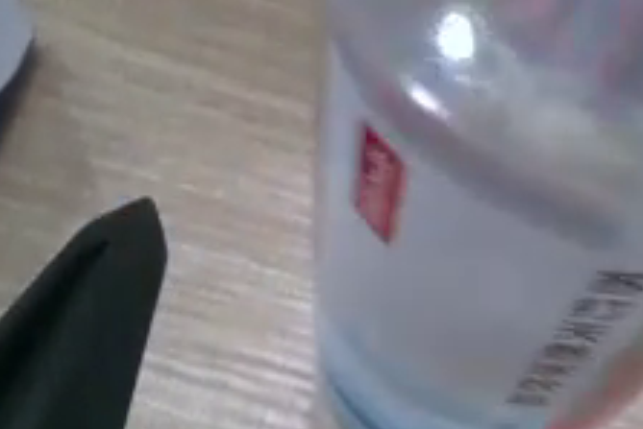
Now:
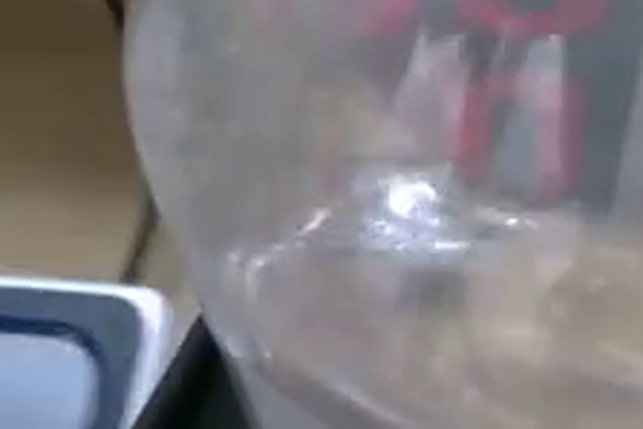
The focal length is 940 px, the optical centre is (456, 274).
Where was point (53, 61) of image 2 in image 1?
out of view
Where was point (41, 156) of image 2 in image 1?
out of view
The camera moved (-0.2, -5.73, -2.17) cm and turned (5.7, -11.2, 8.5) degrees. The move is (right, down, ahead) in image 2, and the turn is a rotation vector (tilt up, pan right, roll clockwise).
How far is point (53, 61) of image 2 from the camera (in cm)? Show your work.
Same point in image 1: out of view, so can't triangulate
Estimated depth ≈ 36.0 cm
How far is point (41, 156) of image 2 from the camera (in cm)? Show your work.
Same point in image 1: out of view, so can't triangulate
Estimated depth ≈ 33.8 cm
